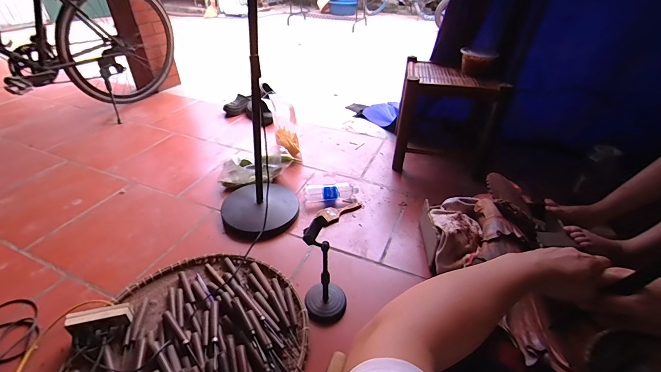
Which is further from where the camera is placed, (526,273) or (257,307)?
(257,307)

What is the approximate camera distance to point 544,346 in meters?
0.544

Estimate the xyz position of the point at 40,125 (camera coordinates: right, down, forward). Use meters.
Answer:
(-1.551, -0.321, 1.684)

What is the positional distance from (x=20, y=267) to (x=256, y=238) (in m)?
0.688

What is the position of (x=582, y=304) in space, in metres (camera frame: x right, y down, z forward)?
(0.314, 0.147, 0.399)

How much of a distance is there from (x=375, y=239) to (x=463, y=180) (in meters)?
0.576

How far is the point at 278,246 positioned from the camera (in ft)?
3.485

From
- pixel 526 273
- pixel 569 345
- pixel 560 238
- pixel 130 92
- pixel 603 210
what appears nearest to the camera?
pixel 526 273

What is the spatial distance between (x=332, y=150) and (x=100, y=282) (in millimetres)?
1025

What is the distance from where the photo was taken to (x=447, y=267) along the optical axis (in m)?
0.838

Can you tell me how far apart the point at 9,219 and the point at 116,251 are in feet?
1.543

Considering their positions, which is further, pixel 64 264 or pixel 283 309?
pixel 64 264

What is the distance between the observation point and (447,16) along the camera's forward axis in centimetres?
143.9

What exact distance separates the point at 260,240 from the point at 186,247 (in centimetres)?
23.1

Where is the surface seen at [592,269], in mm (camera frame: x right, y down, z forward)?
(320, 102, 392)

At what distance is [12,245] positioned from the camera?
39.42 inches

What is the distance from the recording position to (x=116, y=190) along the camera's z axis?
1252mm

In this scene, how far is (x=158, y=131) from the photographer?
5.500ft

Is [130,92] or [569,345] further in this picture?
[130,92]

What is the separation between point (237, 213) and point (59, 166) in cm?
92.6

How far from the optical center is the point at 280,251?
3.469 ft

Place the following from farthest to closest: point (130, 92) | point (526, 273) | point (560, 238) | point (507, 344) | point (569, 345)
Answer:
point (130, 92) > point (560, 238) > point (569, 345) > point (526, 273) > point (507, 344)

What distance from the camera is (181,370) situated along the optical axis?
26.86 inches
